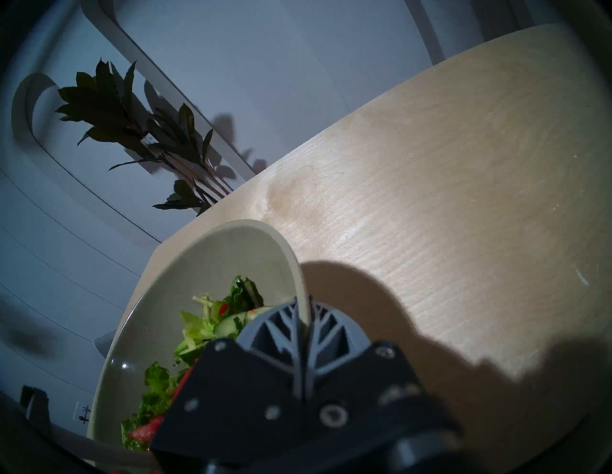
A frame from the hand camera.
Is the spot at pixel x=272, y=42 more distant from the camera than 2.1 m?
no
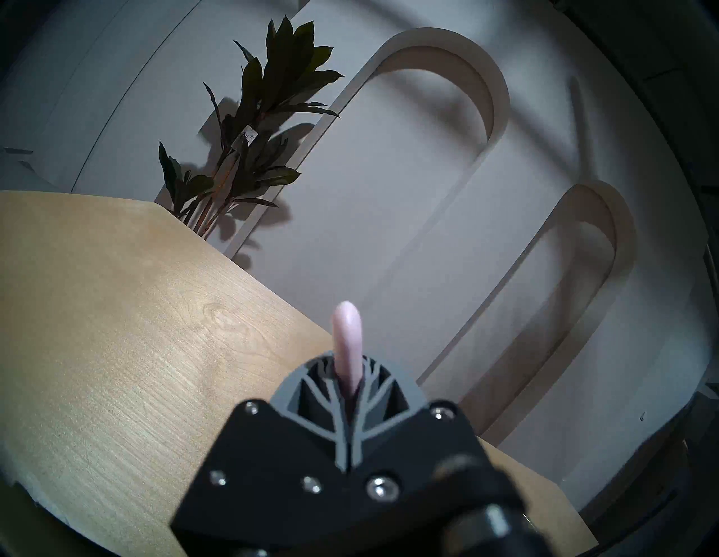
Is the spot at pixel x=592, y=132 more distant from the camera than 3.1 m?
no
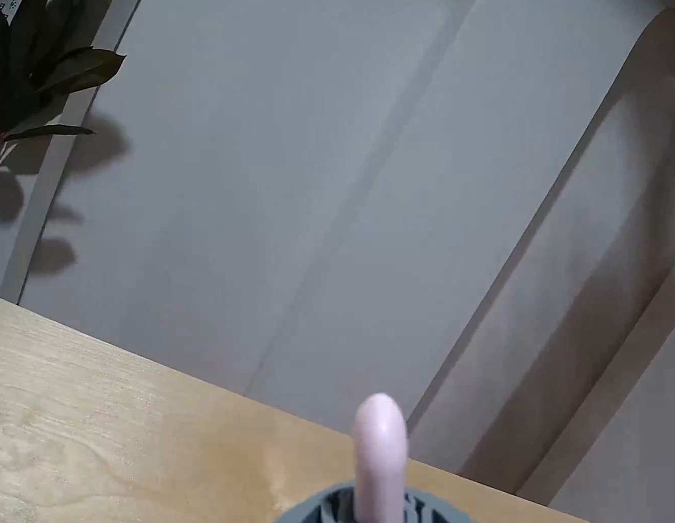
Is the spot at pixel x=447, y=22 more distant from the camera than 0.7 m?
yes
